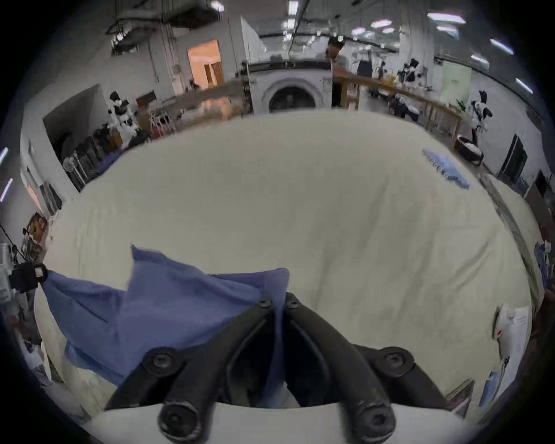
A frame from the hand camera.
(1) Please report the distance between the lens and the spot at pixel x=405, y=225. Answer in millimetres.
Solution: Estimated at 215 millimetres.
(2) Check: the spot at pixel x=185, y=200 nearer than 130 millimetres to camera? True or false?
Solution: false
(3) Hey, which is nearer the camera, the spot at pixel x=229, y=109 or the spot at pixel x=349, y=182?
Solution: The spot at pixel x=349, y=182.
(4) which is nearer, the spot at pixel x=331, y=292 or the spot at pixel x=331, y=108
Solution: That would be the spot at pixel x=331, y=292.
(5) How far into the scene is the spot at pixel x=266, y=238, counting from the camera in millimetres?
Solution: The spot at pixel x=266, y=238 sits about 231 millimetres away.
(6) Any idea how far the spot at pixel x=229, y=109 is from the spot at pixel x=266, y=238 in millimetres?
Solution: It comes to 1703 millimetres.
